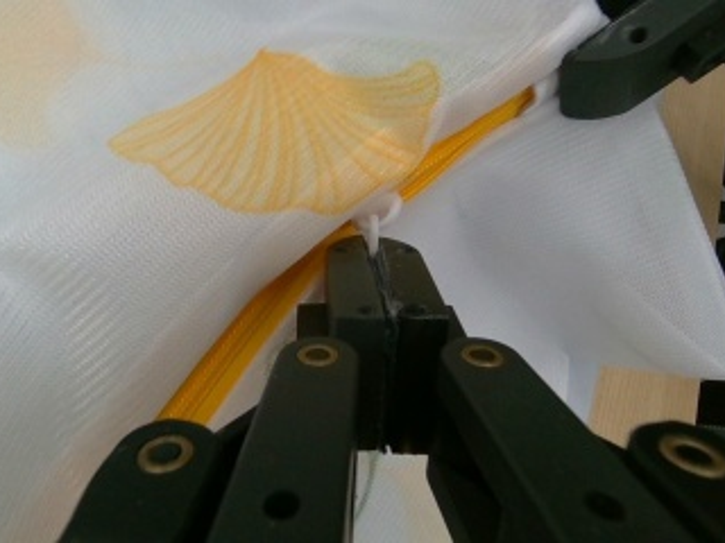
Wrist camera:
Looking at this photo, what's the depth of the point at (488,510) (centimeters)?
About 6.4 cm.
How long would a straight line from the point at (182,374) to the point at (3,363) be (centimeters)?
Estimated: 3.1 cm.
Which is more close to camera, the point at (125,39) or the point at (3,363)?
That would be the point at (3,363).
